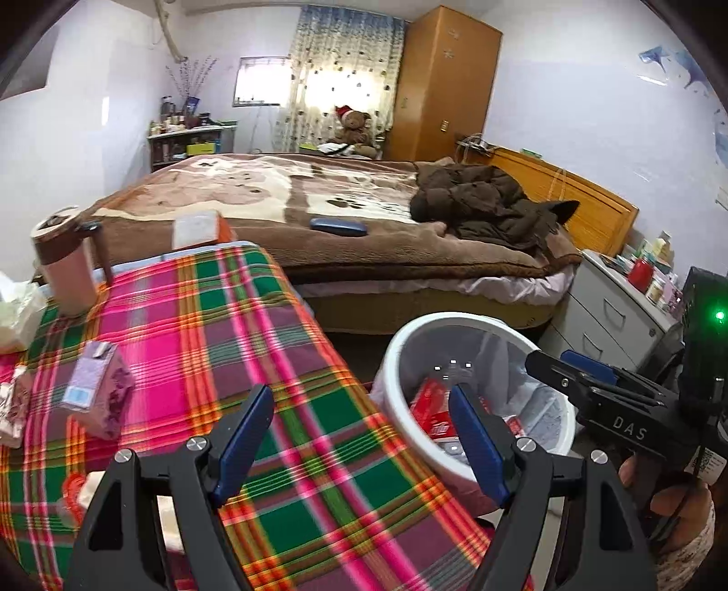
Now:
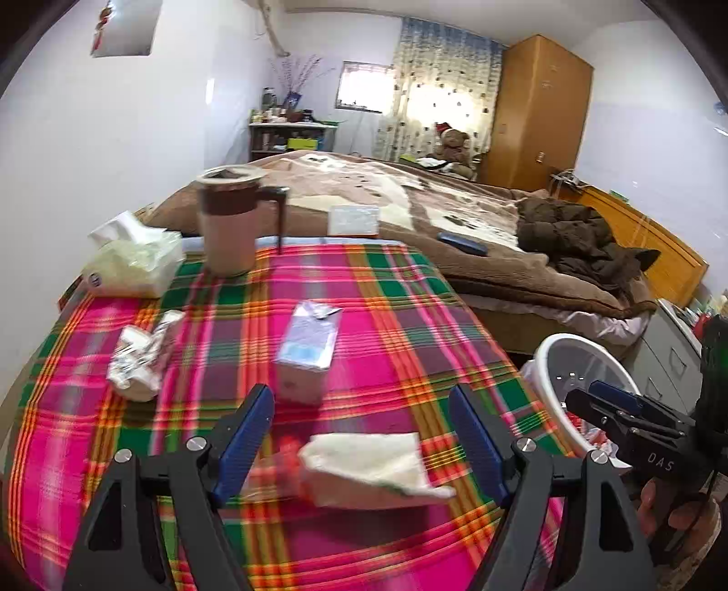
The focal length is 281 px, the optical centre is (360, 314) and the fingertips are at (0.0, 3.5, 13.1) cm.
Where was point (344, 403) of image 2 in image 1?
[137, 437]
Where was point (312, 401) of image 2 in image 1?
[109, 437]
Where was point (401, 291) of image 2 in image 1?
[221, 300]
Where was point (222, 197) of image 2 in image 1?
[48, 246]
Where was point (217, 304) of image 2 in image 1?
[62, 348]
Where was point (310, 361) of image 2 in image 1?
[81, 403]
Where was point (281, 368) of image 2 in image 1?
[66, 410]
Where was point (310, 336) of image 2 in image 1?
[85, 377]
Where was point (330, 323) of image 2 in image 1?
[104, 360]
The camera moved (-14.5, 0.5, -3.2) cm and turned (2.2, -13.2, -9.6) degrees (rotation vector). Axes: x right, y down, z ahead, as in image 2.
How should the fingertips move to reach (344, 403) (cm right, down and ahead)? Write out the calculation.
Match in image 1: (137, 437)
Lens distortion: too large to triangulate
Estimated depth ≈ 22.8 cm
Right of the camera ≈ -1.3 cm
Down from the camera ≈ 7.5 cm
Offset = (right, down, depth) - fingertips = (-1.3, 7.5, 22.8) - (0.0, 3.5, 13.1) = (-1.3, 4.0, 9.7) cm
Between the fingers? no
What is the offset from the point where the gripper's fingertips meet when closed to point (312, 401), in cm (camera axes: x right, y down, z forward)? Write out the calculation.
Match in image 1: (109, 437)
Lens distortion: too large to triangulate
Estimated depth ≈ 21.6 cm
Right of the camera ≈ -3.8 cm
Down from the camera ≈ 7.0 cm
Offset = (right, down, depth) - fingertips = (-3.8, 7.0, 21.6) - (0.0, 3.5, 13.1) = (-3.8, 3.5, 8.5) cm
Between the fingers? no
